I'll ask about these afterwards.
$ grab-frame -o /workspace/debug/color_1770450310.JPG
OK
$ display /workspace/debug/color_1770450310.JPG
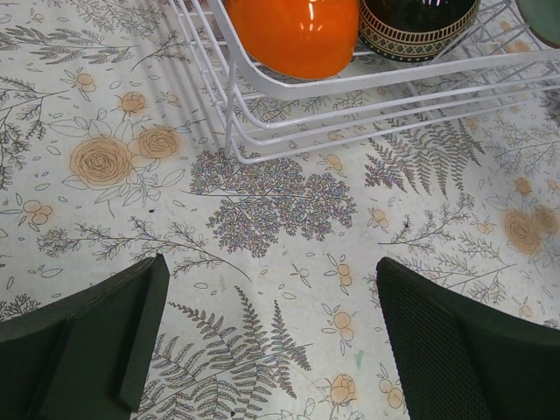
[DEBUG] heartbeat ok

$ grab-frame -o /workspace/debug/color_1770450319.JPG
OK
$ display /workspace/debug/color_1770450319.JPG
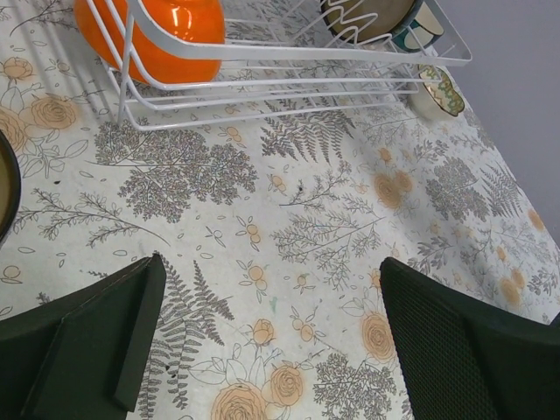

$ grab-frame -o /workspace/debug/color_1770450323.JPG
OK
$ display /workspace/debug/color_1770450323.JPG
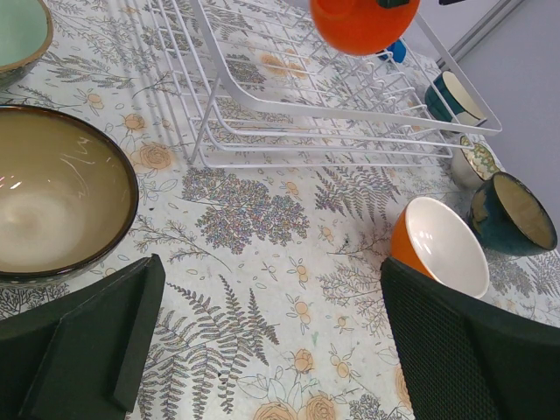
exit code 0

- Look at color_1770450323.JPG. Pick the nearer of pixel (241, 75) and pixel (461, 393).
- Pixel (461, 393).
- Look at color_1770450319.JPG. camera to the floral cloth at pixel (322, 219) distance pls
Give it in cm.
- Approximately 35.5 cm.
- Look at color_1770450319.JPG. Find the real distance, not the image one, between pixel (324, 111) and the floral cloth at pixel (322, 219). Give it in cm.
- Approximately 14.6 cm.
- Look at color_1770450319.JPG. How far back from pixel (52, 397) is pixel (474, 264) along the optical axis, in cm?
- Approximately 39.3 cm.
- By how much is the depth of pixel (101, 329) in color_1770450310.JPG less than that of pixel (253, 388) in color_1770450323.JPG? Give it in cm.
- 17.4 cm.
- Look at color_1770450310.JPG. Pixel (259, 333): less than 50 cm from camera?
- Yep.
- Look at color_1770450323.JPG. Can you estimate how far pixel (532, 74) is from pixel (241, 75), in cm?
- Approximately 63.9 cm.
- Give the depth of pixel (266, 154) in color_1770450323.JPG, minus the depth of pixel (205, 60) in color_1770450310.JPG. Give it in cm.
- 8.1 cm.
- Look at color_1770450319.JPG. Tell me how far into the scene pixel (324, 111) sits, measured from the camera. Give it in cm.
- Approximately 43.4 cm.
